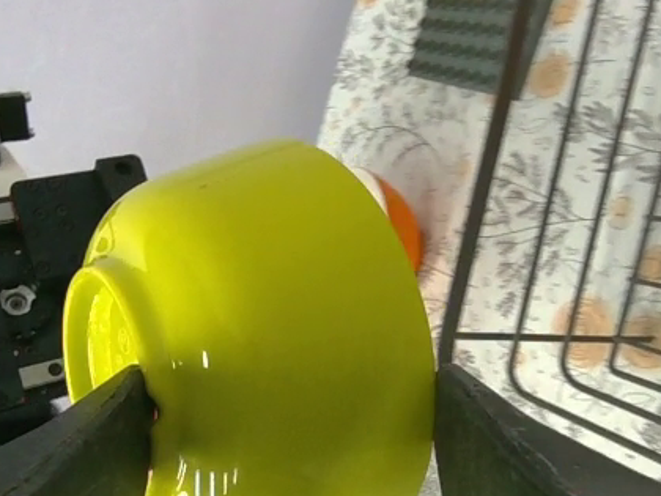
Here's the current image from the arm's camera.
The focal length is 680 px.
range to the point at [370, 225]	0.142 metres
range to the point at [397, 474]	0.138 metres
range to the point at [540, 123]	0.434 metres
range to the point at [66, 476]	0.087 metres
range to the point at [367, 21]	0.641 metres
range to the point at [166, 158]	0.686 metres
